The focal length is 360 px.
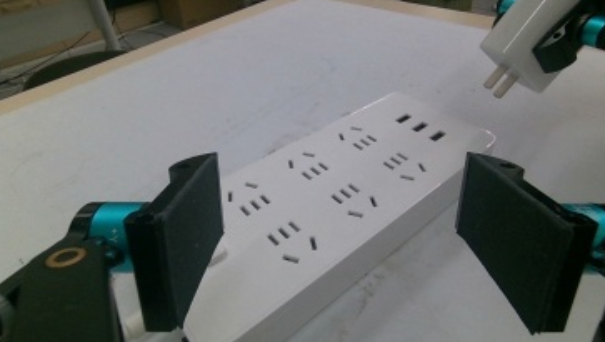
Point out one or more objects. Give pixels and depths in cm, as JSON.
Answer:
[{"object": "charger", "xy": [532, 29], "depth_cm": 18.9}]

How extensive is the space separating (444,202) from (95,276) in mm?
197

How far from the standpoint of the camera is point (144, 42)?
2.45 meters

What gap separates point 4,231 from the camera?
0.23 metres

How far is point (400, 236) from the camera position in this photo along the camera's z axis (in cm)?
19.8

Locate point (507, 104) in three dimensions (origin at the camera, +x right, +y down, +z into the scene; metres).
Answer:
(0.186, -0.060, 0.323)

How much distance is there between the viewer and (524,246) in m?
0.08

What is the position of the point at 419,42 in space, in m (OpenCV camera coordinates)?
(0.143, -0.157, 0.441)

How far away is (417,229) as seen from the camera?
0.684 ft

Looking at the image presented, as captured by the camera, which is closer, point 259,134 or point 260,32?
point 259,134

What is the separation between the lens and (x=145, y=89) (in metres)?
0.37

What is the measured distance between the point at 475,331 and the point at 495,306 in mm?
19

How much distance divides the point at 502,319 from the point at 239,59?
36.0 centimetres

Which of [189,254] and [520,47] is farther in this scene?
[520,47]

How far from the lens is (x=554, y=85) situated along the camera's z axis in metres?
0.35

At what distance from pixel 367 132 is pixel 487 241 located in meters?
0.15

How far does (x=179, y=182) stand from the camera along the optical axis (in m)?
0.09

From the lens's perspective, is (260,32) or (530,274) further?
(260,32)
